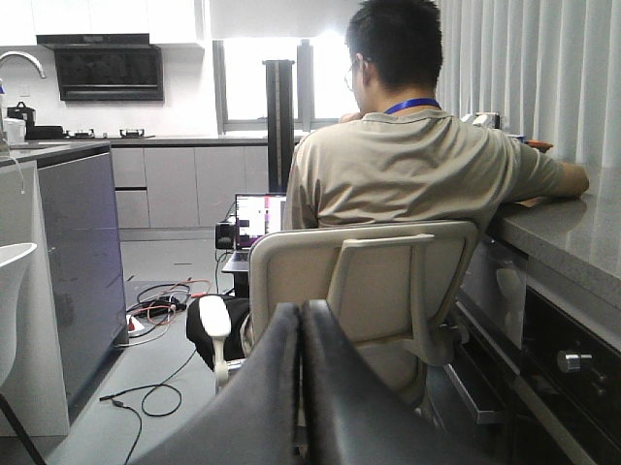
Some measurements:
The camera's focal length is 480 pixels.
A string stretched from the spot at pixel x=193, y=140 to the spot at pixel x=277, y=191 would measure 191 centimeters.
A string stretched from the spot at pixel x=196, y=81 to the spot at pixel x=135, y=369 would measure 273 centimeters.
A string stretched from the spot at pixel x=398, y=335 to the spot at pixel x=110, y=310 would measure 146 centimeters.
In this photo, of the spot at pixel x=196, y=81 and the spot at pixel x=112, y=213, the more distant one is the spot at pixel x=196, y=81.
